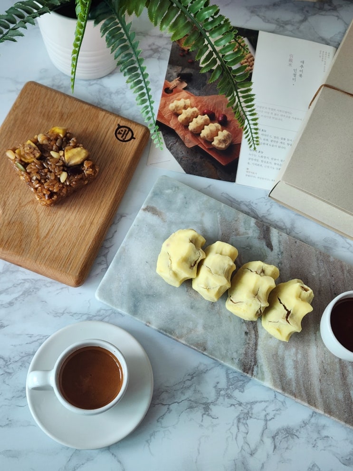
the white espresso cup at pixel <85, 377> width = 6.6 cm.
the white saucer z distance from camera = 60.0 cm.
the white saucer grasp width = 11.9 cm.
